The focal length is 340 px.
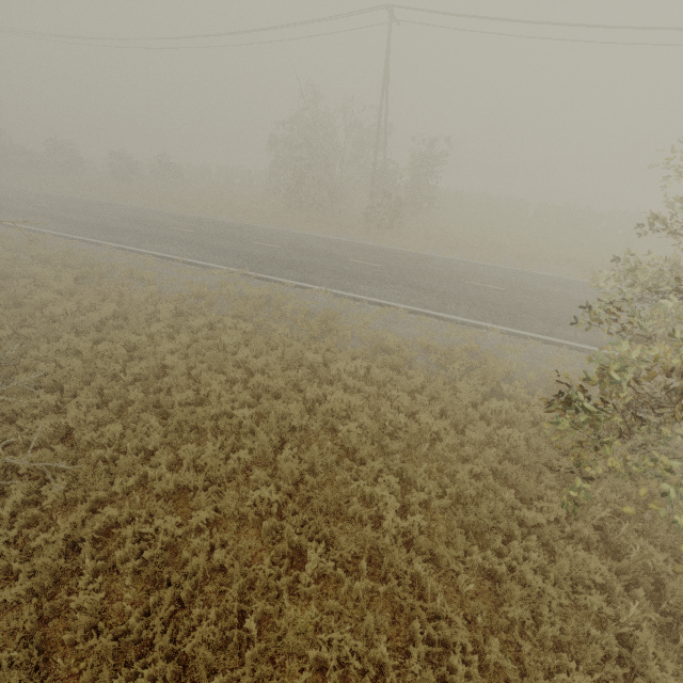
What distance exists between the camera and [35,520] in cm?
639

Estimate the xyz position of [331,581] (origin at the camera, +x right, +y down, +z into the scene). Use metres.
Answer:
(-0.17, 4.08, 5.81)

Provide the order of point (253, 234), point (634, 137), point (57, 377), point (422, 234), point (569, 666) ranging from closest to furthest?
point (569, 666), point (57, 377), point (253, 234), point (422, 234), point (634, 137)

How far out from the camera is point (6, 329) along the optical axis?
10.7 m

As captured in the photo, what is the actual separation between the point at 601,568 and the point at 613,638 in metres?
0.92

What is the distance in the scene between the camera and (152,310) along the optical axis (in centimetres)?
1248

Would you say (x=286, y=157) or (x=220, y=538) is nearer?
(x=220, y=538)

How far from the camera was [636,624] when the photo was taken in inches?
215

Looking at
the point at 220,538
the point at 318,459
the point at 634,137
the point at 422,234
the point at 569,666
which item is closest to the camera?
the point at 569,666

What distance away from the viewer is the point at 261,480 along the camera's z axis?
22.9ft

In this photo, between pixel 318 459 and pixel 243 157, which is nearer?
pixel 318 459

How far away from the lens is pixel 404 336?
40.1 feet

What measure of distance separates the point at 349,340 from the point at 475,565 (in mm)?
7346

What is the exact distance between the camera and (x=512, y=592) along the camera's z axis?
17.6 ft

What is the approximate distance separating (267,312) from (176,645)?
9947mm

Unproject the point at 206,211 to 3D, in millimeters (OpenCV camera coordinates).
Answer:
(-10136, -9735, 25641)

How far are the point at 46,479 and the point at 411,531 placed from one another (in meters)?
7.51

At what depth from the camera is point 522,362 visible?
1092 centimetres

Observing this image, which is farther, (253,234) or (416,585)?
(253,234)
